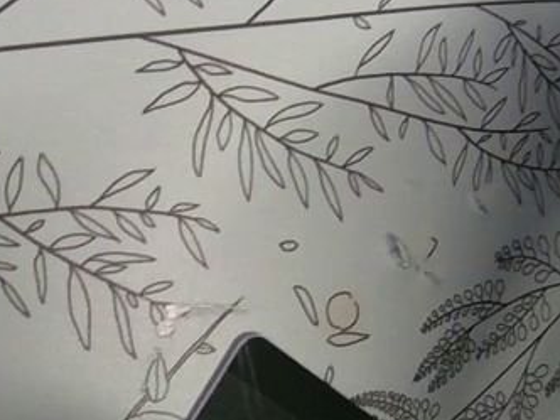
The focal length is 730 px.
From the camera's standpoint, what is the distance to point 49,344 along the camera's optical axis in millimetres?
87

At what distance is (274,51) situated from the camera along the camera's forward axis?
103 millimetres

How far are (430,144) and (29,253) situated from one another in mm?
65

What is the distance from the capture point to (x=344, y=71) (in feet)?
0.36

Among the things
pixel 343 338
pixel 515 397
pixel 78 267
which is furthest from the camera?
pixel 515 397

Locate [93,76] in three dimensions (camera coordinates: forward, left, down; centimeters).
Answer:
(8.9, 2.3, -1.6)

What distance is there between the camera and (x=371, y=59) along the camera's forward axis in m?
0.11

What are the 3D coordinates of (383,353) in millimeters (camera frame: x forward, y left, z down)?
(116, -16, 22)

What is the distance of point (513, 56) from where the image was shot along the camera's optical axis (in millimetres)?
128

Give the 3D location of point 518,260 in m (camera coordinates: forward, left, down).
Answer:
(0.131, -0.040, 0.009)

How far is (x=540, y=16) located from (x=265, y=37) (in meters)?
0.05

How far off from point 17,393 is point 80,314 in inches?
0.49

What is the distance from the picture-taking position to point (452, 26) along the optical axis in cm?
12.0

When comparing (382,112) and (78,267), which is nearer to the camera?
(78,267)

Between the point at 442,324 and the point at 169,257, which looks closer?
the point at 169,257

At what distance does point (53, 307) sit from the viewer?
87mm

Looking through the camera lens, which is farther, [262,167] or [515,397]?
[515,397]

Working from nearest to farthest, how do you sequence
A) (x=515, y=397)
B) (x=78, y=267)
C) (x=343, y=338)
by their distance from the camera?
(x=78, y=267) → (x=343, y=338) → (x=515, y=397)

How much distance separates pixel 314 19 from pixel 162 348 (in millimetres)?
50

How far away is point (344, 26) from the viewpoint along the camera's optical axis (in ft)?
0.36

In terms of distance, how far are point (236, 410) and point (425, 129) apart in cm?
5.2

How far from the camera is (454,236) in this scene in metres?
0.12
